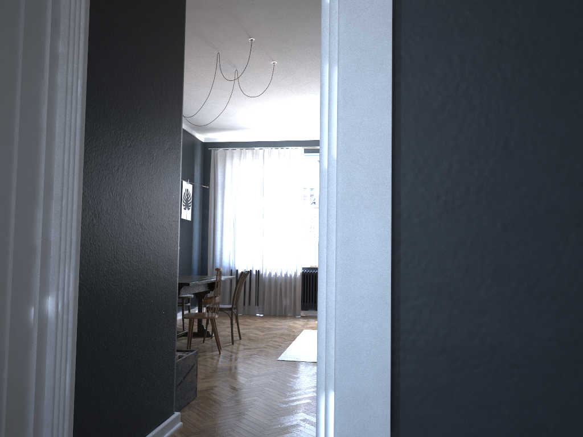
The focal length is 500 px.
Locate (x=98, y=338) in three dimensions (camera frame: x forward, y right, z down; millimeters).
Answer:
(2089, -797, 462)

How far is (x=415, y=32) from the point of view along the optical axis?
72 centimetres

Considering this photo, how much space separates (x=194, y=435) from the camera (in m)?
2.78

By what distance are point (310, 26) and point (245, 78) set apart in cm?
150

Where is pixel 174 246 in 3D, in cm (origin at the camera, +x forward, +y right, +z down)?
(289, -67, 11)

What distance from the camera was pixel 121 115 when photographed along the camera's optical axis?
7.44ft

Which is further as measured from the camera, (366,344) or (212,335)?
(212,335)

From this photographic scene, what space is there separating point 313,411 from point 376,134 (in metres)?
2.87

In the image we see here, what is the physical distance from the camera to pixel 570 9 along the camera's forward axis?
27.0 inches

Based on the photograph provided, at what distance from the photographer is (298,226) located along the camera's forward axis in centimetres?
827

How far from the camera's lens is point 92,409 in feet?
6.71

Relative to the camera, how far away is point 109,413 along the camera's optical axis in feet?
7.13

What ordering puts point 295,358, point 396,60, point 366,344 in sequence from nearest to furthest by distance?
point 366,344, point 396,60, point 295,358

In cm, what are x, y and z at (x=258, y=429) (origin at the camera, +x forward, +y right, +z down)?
(287, -19, 116)

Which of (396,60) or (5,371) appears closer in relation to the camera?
(396,60)

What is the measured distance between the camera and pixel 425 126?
2.32 feet

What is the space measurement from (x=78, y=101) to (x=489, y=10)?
156 cm

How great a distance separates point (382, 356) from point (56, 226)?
147cm

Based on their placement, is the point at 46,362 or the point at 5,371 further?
the point at 46,362

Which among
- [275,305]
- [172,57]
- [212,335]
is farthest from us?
[275,305]

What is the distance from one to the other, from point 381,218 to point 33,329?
1.48 m

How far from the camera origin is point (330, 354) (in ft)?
2.28

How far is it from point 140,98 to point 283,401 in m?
2.18
